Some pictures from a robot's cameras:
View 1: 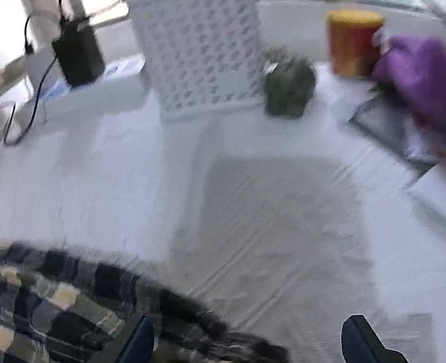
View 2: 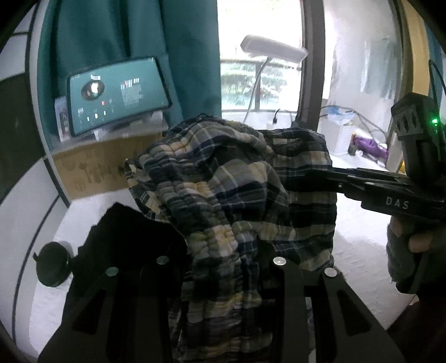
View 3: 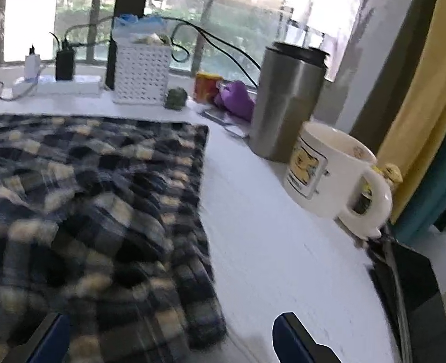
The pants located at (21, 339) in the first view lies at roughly 0.130 m from the camera.
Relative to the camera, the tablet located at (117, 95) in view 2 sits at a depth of 0.273 m.
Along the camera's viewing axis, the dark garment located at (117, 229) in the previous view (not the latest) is 0.216 m out.
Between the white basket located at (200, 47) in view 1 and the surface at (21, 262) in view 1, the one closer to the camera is the surface at (21, 262) in view 1.
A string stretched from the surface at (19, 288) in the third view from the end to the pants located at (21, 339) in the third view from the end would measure 0.034 m.
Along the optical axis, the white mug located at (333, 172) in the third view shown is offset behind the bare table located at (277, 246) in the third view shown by 0.043 m.
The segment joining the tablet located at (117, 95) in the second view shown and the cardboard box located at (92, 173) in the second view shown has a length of 0.169 m.
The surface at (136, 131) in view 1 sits 0.275 m from the camera.
